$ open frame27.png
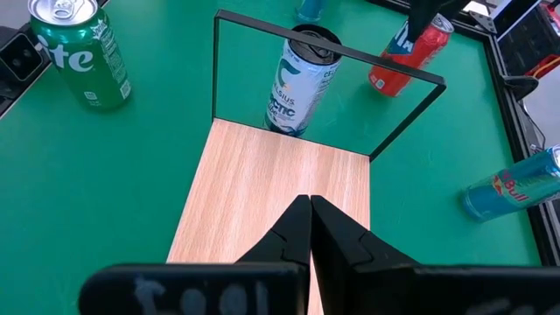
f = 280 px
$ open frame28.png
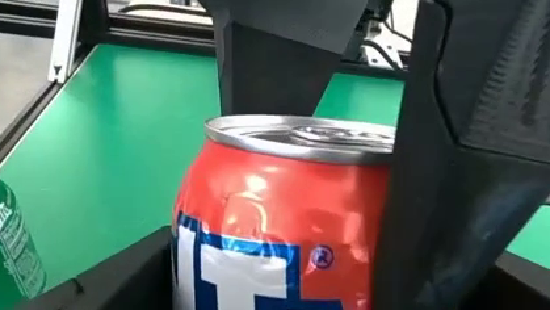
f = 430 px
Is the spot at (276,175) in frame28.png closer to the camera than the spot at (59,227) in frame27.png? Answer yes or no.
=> yes
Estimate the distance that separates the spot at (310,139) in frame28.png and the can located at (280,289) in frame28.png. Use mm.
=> 28
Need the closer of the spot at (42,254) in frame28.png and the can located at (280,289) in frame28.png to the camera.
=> can located at (280,289) in frame28.png
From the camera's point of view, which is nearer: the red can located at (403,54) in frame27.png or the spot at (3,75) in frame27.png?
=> spot at (3,75) in frame27.png
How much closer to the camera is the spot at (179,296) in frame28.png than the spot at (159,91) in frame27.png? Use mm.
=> 298
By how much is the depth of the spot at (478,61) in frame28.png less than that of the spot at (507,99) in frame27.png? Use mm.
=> 482
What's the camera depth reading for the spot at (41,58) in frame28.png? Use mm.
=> 2167
